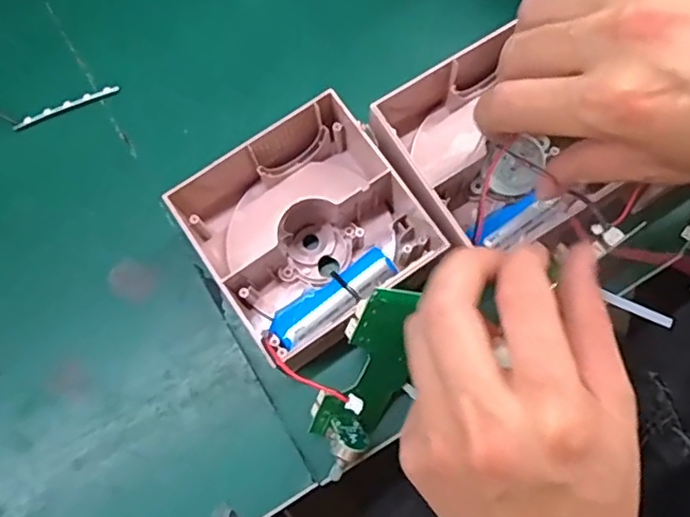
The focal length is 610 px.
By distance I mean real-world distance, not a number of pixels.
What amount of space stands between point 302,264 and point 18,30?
232 mm

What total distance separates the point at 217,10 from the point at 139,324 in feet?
0.640

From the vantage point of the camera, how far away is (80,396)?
318 mm

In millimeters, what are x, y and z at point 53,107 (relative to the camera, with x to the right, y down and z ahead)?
(-170, -88, 355)

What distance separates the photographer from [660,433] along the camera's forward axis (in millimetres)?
430

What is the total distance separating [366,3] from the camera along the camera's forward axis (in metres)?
0.373

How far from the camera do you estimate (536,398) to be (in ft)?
0.659

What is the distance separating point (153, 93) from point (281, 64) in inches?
3.06

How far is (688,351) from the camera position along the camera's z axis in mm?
462

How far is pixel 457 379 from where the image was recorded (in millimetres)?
213

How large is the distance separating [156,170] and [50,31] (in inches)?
4.49

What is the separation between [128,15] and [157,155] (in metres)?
0.093

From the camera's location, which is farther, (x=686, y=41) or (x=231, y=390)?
(x=231, y=390)

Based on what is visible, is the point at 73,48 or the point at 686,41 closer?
the point at 686,41

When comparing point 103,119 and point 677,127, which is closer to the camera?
point 677,127

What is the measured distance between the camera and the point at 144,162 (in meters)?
0.350

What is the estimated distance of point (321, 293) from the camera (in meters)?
0.305

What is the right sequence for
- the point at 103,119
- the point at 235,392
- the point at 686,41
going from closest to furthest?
the point at 686,41 → the point at 235,392 → the point at 103,119

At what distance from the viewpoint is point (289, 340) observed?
295 millimetres

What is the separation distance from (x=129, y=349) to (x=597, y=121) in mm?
250

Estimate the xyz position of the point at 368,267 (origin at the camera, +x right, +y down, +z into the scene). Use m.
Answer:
(0.012, 0.004, 0.304)

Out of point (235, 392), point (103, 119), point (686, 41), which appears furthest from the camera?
point (103, 119)

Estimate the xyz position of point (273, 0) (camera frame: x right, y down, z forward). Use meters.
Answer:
(-0.043, -0.158, 0.372)
